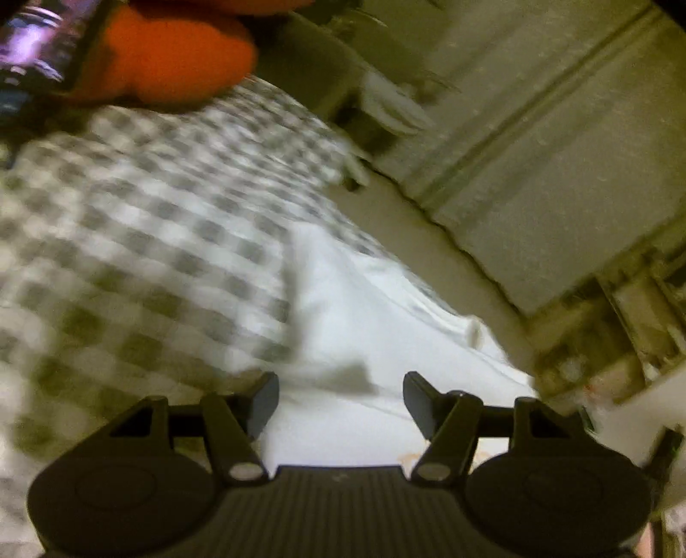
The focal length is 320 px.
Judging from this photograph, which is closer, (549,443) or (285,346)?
(549,443)

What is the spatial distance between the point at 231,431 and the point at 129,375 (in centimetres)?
8.0

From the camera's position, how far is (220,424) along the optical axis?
7.9cm

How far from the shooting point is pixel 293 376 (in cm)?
18.2

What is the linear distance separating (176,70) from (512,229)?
1.95 meters

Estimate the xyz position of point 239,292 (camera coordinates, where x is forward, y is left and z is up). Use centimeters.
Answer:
(18.4, 5.9, 0.6)

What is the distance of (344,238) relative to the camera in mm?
310

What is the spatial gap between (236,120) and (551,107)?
5.670ft

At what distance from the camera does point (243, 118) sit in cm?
33.3

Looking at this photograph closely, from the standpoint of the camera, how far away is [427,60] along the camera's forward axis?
4.085 ft

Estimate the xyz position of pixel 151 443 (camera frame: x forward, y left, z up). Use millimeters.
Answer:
(64, 46, -35)

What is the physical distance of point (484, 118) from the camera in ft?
4.49

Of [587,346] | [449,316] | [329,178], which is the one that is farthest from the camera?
[587,346]

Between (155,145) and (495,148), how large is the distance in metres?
1.73

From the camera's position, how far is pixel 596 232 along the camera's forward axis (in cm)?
155.4

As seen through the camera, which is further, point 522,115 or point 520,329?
point 520,329

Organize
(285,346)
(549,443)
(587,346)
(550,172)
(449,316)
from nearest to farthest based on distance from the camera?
(549,443) < (285,346) < (449,316) < (550,172) < (587,346)

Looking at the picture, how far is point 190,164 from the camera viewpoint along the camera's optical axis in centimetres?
22.9

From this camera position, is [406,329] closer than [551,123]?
Yes

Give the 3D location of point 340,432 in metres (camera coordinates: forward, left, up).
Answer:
(0.178, -0.001, -0.077)

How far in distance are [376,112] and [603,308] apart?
201.6 centimetres

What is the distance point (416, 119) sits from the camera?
3.527ft

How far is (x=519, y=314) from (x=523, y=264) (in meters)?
0.48
